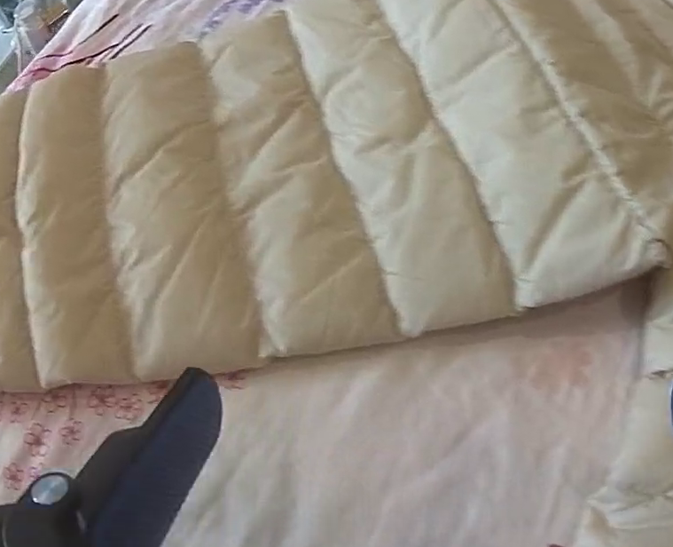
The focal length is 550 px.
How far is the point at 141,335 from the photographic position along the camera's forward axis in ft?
0.626

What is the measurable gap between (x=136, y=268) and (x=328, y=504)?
0.358ft

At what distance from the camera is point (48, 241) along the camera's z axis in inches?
7.78

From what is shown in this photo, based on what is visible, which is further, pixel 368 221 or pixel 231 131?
pixel 231 131

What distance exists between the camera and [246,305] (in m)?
0.192

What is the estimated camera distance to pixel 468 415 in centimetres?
18.6

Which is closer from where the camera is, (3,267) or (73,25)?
(3,267)

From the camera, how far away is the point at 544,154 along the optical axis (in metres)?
0.175

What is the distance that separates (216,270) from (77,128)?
97 millimetres

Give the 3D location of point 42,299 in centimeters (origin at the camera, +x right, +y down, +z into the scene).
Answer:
(-11.6, 1.2, 19.1)

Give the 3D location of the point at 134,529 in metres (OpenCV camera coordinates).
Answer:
(-0.035, 0.041, 0.078)

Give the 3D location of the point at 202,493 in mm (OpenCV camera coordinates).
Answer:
(-51, 79, 182)

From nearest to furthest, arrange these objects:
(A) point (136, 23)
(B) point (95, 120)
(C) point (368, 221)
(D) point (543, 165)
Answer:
(D) point (543, 165) < (C) point (368, 221) < (B) point (95, 120) < (A) point (136, 23)

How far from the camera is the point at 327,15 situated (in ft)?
0.760

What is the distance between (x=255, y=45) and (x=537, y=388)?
19.4 cm

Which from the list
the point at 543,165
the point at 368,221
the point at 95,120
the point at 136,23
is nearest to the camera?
the point at 543,165

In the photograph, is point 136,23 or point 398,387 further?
point 136,23

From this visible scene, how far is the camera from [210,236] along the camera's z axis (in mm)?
202

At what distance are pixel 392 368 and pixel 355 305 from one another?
1.07 inches

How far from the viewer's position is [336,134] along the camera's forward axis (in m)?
0.211

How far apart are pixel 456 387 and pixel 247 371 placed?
0.249 ft

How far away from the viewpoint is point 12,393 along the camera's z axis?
198 mm

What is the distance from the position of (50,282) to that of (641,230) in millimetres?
219
